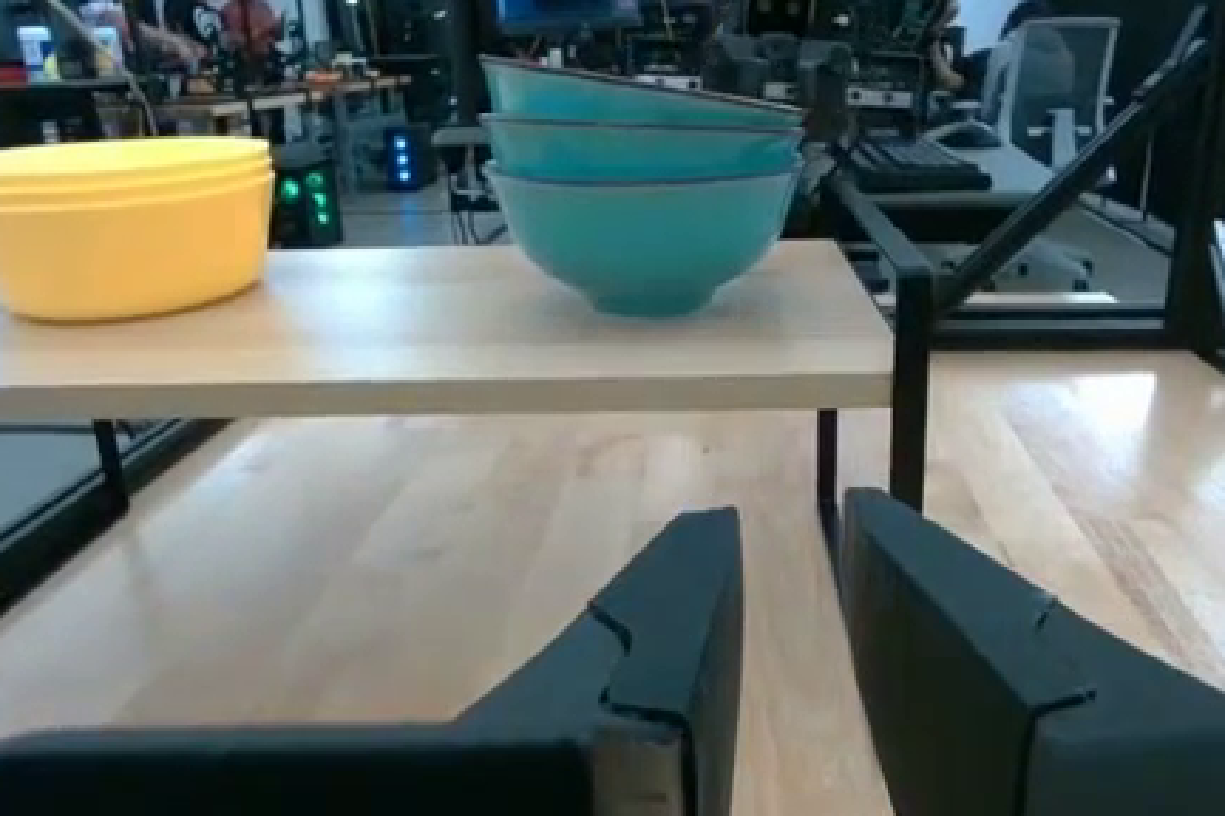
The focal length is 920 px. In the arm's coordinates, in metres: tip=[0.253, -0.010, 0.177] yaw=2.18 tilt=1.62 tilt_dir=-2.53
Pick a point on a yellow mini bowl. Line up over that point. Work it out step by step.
Yellow mini bowl: pixel (38, 194)
Where the gripper would land: below the image
Offset right in the image ≈ -0.247 m
Offset up in the image ≈ 0.227 m
Image right, in the arm's axes = (cos(yaw), sin(yaw)) = (cos(2.18), sin(2.18)) = (-0.572, 0.820)
Image up, in the arm's axes = (-sin(yaw), cos(yaw)) = (-0.820, -0.572)
Move = offset right × image right + offset up × image up = -0.247 × (-0.572, 0.820) + 0.227 × (-0.820, -0.572) = (-0.045, -0.332) m
New position = tip + move = (0.253, -0.010) + (-0.045, -0.332) = (0.208, -0.342) m
Length of the move = √((-0.045)² + (-0.332)²) = 0.335 m
Already lined up (within 0.02 m)? 0.335 ≥ 0.02, so no
